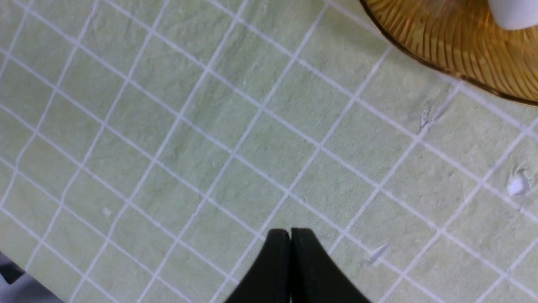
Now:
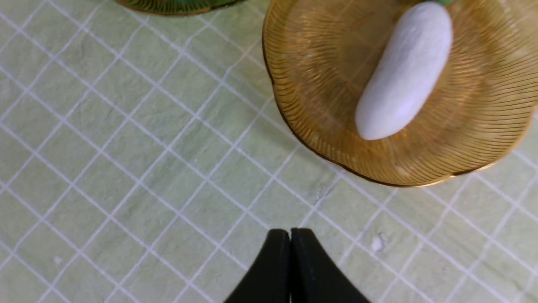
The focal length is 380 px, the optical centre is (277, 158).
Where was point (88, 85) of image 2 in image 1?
out of view
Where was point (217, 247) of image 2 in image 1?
[287, 193]
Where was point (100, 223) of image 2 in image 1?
[144, 168]
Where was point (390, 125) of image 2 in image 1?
out of view
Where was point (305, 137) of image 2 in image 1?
[402, 36]
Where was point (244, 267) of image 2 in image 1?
[322, 217]
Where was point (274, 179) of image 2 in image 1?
[355, 100]
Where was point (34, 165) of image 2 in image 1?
[59, 103]
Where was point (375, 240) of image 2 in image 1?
[514, 179]
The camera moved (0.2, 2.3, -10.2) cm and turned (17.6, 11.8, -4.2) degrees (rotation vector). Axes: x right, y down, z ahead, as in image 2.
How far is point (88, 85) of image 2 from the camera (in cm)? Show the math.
Match in image 1: out of view, so can't triangulate
Depth by eye ≈ 36.8 cm
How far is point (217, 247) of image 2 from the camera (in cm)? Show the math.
Match in image 1: (287, 193)
Lens distortion: small
Without the rotation = (287, 193) rotated by (-17.6, -11.8, 4.2) degrees = (197, 318)
Shift in y = 318 − 247 = 71 px
Pixels from centre = 318 − 158 = 160 px
Depth = (focal length × move down − pixels from centre × move ahead) ÷ shift = (380 × 2.3 − 160 × (-10.2)) ÷ 71 = (874 − (-1632)) ÷ 71 = 2506 ÷ 71 = 35.3 cm
